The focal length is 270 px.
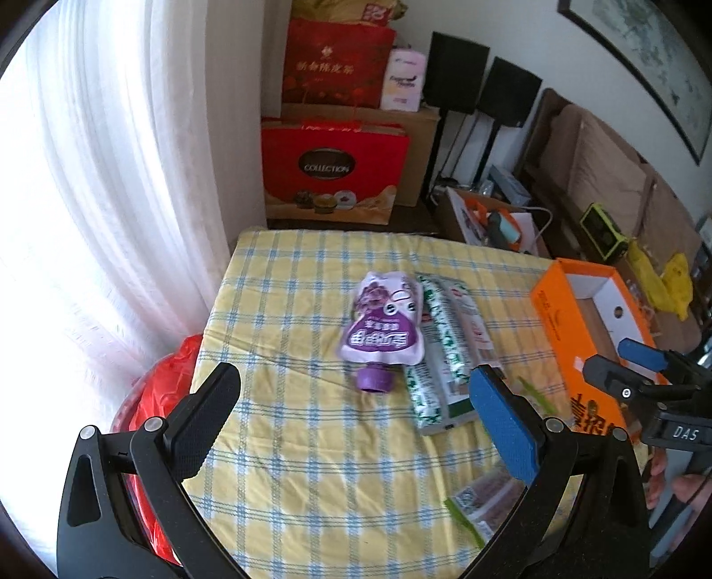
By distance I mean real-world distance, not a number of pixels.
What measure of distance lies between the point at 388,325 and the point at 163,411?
30.3 centimetres

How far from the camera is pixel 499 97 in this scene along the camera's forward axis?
2.063 ft

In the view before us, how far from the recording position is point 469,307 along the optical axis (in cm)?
27.8

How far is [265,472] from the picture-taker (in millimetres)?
172

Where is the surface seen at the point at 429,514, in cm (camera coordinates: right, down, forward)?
(6.1, 18.3, 15.8)

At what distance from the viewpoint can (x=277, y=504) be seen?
0.514ft

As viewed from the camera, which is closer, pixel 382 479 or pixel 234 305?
pixel 382 479

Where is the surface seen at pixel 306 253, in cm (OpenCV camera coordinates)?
(-5.7, -4.1, 32.8)

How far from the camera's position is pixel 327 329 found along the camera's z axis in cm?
26.4

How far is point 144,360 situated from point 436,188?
0.98 m

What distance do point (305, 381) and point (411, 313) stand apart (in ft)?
0.37

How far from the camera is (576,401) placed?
215mm

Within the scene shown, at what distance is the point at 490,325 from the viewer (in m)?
0.29

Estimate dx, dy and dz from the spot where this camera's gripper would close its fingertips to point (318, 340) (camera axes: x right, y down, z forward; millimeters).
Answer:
(-33, 15, 126)

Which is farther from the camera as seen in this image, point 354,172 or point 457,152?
point 457,152

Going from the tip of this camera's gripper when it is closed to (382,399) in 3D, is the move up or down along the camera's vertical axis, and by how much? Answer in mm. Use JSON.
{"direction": "down", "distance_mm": 63}

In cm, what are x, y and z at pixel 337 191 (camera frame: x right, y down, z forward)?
(-3.5, -21.1, 58.4)

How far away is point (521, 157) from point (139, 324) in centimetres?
130.8

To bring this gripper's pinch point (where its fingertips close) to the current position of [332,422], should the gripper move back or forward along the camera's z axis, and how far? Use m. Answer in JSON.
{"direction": "forward", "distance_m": 0.076}

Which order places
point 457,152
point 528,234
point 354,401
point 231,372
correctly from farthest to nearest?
1. point 457,152
2. point 528,234
3. point 354,401
4. point 231,372

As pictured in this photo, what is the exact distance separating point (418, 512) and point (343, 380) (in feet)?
0.45

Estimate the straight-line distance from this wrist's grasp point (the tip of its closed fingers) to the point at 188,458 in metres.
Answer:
0.09

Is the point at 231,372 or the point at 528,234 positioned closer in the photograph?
the point at 231,372

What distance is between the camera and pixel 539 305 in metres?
0.31

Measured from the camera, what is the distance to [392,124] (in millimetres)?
528

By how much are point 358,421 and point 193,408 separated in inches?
6.55

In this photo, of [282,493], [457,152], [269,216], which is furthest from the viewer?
[457,152]
